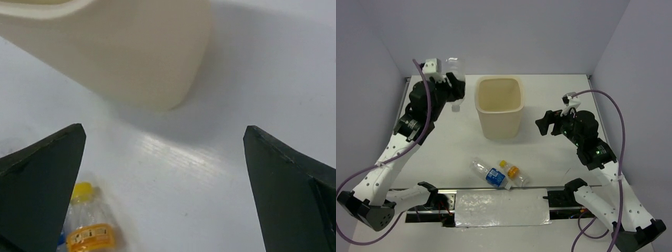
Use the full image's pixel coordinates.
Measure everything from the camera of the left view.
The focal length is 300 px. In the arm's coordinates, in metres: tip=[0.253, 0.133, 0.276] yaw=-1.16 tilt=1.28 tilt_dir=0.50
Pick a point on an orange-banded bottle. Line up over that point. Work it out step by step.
Orange-banded bottle: at (89, 241)
Where the gripper would land: (224, 185)
Error right in the image ~ -0.153 m
Error up in the image ~ -0.065 m
Image right, in the arm's axes = (cos(yaw), sin(yaw)) = (cos(-1.16), sin(-1.16)) = (0.399, -0.917)
Image up, in the arm's axes = (-sin(yaw), cos(yaw)) = (0.917, 0.399)
Move = error right * image right + error up * image up = -0.153 * (0.399, -0.917) + (-0.065) * (0.917, 0.399) = (-0.121, 0.114) m
Goal = tip + move = (0.253, 0.133) + (-0.121, 0.114) = (0.132, 0.247) m
Distance to move = sqrt((-0.121)**2 + 0.114**2) = 0.166 m
Lined up before moving (within 0.02 m)? 0.166 >= 0.02, so no
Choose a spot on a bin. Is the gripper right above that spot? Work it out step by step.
Bin: at (114, 26)
Where the gripper would land: (224, 185)
Error right in the image ~ -0.051 m
Error up in the image ~ 0.093 m
Image right, in the arm's axes = (cos(yaw), sin(yaw)) = (cos(-1.16), sin(-1.16)) = (0.399, -0.917)
Image up, in the arm's axes = (-sin(yaw), cos(yaw)) = (0.917, 0.399)
Move = error right * image right + error up * image up = -0.051 * (0.399, -0.917) + 0.093 * (0.917, 0.399) = (0.065, 0.084) m
Goal = tip + move = (0.253, 0.133) + (0.065, 0.084) = (0.318, 0.217) m
Distance to move = sqrt(0.065**2 + 0.084**2) = 0.106 m
Lined up (within 0.02 m)? 0.106 >= 0.02, so no
